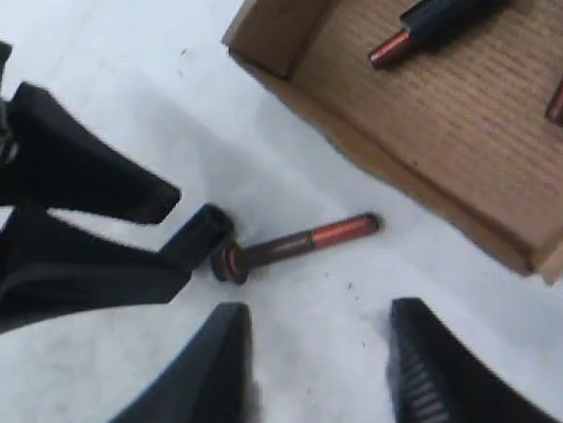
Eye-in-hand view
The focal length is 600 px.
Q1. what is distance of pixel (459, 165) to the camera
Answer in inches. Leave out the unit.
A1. 9

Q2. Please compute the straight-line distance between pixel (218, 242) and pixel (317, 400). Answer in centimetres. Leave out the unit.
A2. 8

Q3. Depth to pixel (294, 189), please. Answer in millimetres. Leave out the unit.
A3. 270

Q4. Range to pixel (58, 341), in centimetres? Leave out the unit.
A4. 33

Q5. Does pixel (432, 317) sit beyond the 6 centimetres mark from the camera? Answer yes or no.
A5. yes

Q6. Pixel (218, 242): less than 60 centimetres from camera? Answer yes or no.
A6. yes

